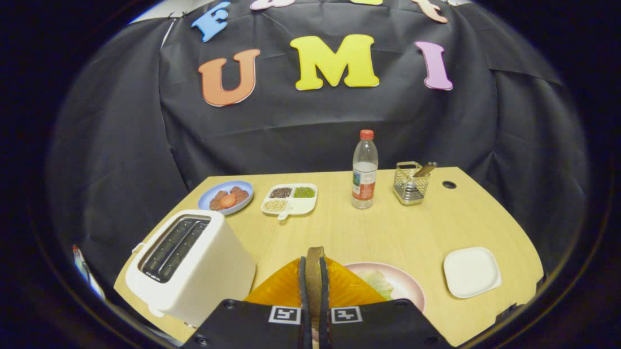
Query: which of the orange plate at (278,287) and the pink plate at (405,285) does the camera see from farther away
Result: The pink plate.
Query: which of the greens at (374,281) and point (371,249) does the camera see from farther away
Result: Point (371,249).
Query: which of point (316,49) and point (179,248) does the camera see from farther away
Result: Point (316,49).
Query: which of point (279,188) and point (307,231) does the camera see from farther away
Result: Point (279,188).
Query: which of point (462,204) and point (395,56) does the camera see from farther away
Result: Point (395,56).
